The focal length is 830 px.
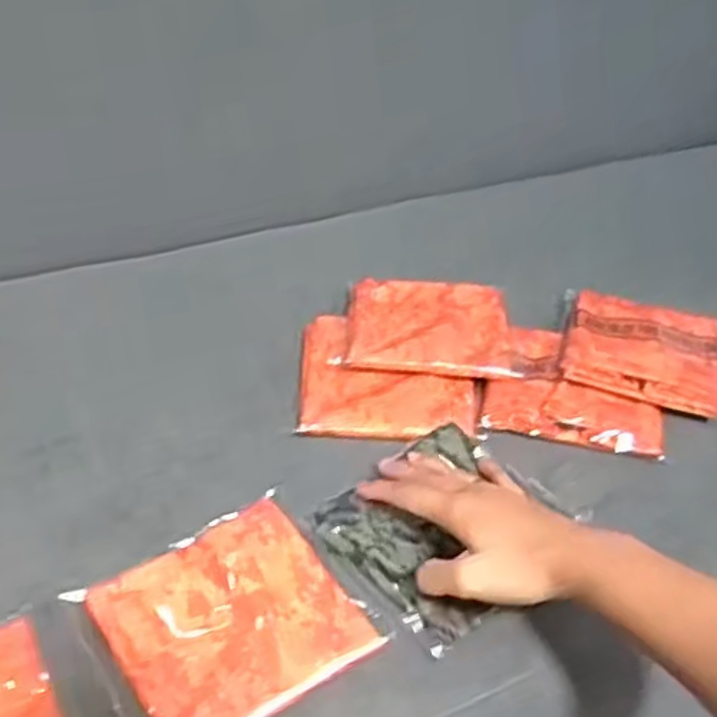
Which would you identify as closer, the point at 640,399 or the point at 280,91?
the point at 640,399

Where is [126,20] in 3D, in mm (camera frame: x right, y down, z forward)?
(-193, -283, 747)

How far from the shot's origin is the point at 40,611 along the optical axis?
469mm

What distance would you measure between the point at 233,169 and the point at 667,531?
466 millimetres

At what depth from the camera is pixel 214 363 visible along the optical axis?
0.646m

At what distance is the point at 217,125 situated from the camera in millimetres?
743

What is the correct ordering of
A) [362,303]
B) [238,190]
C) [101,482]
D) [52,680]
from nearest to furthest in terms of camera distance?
[52,680], [101,482], [362,303], [238,190]

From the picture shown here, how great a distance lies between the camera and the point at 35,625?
18.14 inches

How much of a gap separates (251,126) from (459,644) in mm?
478

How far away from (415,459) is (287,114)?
342 millimetres

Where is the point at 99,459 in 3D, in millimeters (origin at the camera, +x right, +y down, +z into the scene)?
(-176, 70, 579)

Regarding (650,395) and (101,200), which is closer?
(650,395)

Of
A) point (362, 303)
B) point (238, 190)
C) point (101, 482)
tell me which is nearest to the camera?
point (101, 482)

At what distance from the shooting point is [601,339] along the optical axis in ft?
2.103

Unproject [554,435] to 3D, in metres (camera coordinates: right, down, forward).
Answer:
(0.140, 0.055, 0.581)

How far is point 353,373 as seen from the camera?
62.1 centimetres

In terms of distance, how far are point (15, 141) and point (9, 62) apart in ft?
0.209

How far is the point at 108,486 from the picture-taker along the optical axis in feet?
1.831

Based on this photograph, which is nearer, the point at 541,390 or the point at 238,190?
the point at 541,390

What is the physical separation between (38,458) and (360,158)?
345mm

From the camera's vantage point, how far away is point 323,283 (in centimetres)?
76.3

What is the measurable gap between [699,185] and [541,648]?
74.7cm

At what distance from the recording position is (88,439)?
59.5 cm
